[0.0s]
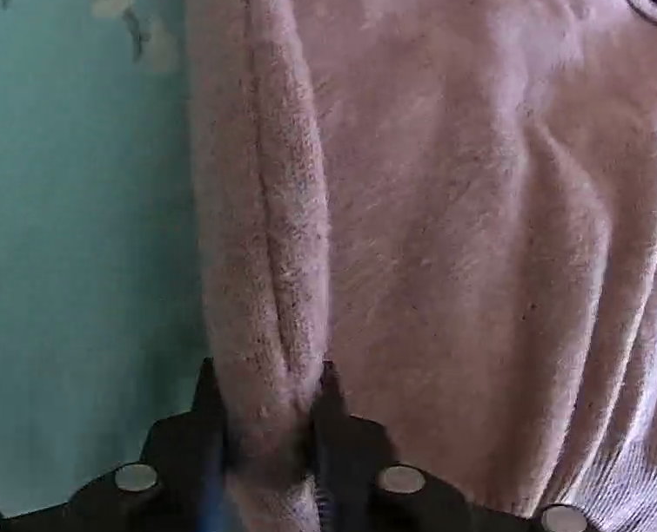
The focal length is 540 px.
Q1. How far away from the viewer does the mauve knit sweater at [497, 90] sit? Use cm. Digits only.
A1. 19.0

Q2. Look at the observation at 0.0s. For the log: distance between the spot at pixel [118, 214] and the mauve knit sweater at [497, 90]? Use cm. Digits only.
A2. 14.4

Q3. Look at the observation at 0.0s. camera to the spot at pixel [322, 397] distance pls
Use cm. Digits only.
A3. 10.8

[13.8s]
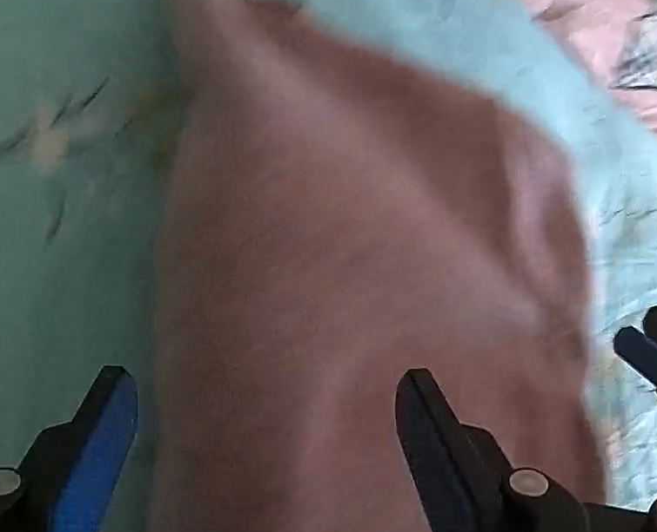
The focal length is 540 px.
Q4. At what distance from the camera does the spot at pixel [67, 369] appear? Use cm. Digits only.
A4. 18.7

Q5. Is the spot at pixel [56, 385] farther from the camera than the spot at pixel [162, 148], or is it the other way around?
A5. spot at pixel [162, 148]

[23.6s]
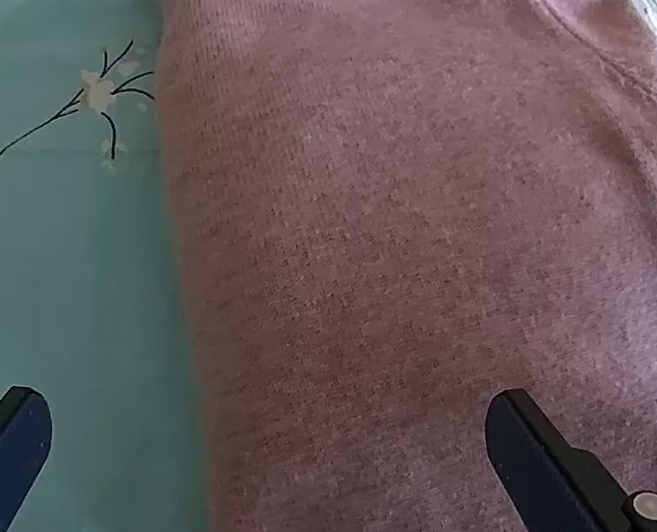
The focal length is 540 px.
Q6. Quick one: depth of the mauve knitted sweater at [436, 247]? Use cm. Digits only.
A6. 16.9

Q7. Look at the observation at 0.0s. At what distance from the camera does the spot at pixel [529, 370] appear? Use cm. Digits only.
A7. 17.7

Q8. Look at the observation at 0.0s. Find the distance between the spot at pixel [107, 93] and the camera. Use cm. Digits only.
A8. 12.9

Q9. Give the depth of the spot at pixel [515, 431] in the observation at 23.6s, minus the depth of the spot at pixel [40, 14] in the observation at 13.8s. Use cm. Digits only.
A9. -10.5

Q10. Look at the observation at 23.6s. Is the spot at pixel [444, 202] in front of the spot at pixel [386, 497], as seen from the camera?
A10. No

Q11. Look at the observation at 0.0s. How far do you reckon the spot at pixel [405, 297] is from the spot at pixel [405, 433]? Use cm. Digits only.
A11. 4.3

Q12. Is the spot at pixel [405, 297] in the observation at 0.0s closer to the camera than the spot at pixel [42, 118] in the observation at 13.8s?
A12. Yes

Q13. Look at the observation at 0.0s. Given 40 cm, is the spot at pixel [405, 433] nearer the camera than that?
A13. Yes

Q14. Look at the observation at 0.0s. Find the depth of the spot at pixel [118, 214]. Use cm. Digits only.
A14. 13.0

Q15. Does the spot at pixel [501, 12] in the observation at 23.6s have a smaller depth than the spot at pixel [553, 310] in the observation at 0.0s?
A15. No

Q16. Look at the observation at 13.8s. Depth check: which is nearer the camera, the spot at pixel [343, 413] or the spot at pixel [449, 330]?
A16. spot at pixel [343, 413]

